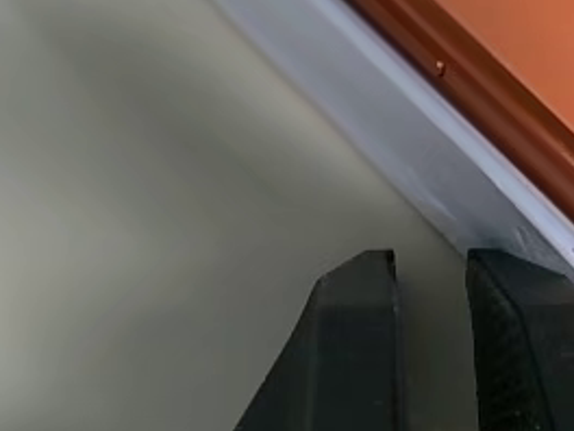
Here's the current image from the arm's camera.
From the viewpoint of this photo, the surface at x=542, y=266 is 0.09 metres away.
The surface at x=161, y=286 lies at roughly 0.10 metres from the camera.
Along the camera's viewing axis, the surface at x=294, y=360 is 0.07 metres out.
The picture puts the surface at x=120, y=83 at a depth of 0.11 metres.
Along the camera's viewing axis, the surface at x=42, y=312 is 0.10 metres out.
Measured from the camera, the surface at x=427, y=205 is 0.10 metres away.
